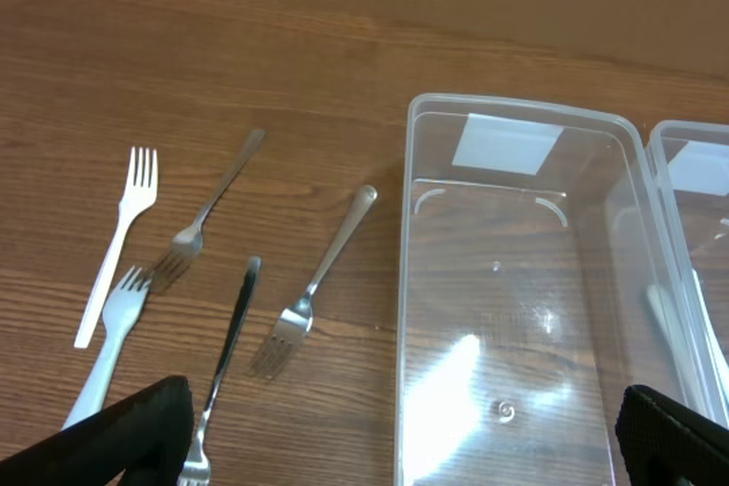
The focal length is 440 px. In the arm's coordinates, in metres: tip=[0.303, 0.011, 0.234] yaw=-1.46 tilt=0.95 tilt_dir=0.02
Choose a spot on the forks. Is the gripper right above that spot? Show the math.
Forks: at (312, 277)
Where the gripper would land: (360, 451)
Offset right in the picture ≈ -0.047 m
Offset up in the picture ≈ 0.131 m
Picture right, in the arm's axes = (cos(yaw), sin(yaw)) = (cos(-1.46), sin(-1.46)) = (0.111, -0.994)
Picture up, in the arm's axes = (-sin(yaw), cos(yaw)) = (0.994, 0.111)
Move = offset right * picture right + offset up * picture up = -0.047 * (0.111, -0.994) + 0.131 * (0.994, 0.111) = (0.125, 0.061) m
New position = tip + move = (0.303, 0.011) + (0.125, 0.061) = (0.428, 0.072) m
Distance to move = sqrt(0.125^2 + 0.061^2) = 0.139 m
Lined up (within 0.02 m)? 0.139 >= 0.02, so no
